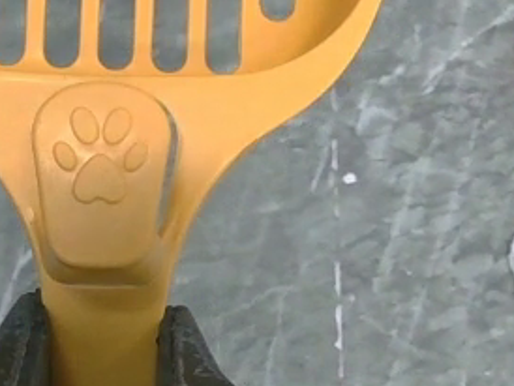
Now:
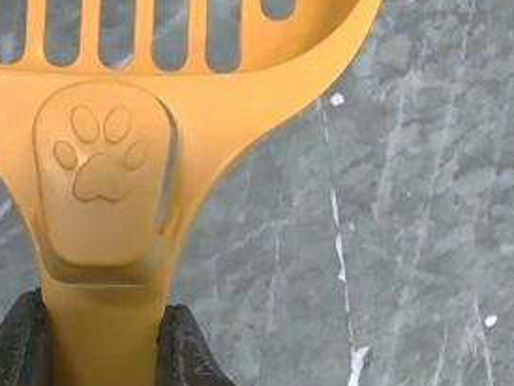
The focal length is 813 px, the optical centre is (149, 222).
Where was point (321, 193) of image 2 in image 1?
[326, 265]
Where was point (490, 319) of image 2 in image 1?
out of view
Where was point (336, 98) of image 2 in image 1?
[349, 177]
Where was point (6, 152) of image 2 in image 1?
moved
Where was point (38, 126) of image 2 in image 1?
moved
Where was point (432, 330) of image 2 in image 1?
out of view
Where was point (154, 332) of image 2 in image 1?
on the gripper
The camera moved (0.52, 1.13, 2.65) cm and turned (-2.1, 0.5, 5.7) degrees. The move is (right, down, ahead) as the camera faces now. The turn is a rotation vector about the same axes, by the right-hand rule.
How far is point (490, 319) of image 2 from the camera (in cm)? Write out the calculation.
Match in image 1: out of view, so can't triangulate
Depth by eye ~ 41.8 cm
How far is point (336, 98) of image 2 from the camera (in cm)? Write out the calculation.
Match in image 1: (349, 177)
Lens distortion: small
Without the rotation = (349, 177) rotated by (2.1, -0.5, -5.7) degrees = (335, 128)
Shift in y = 128 - 98 = 30 px
Pixels from centre = 128 - 222 = -94 px
Depth = (focal length * move down - pixels from centre * move ahead) / shift = (813 * 1.13 - (-94) * 2.65) / 30 = (918.69 - (-249.1)) / 30 = 1167.79 / 30 = 38.9 cm
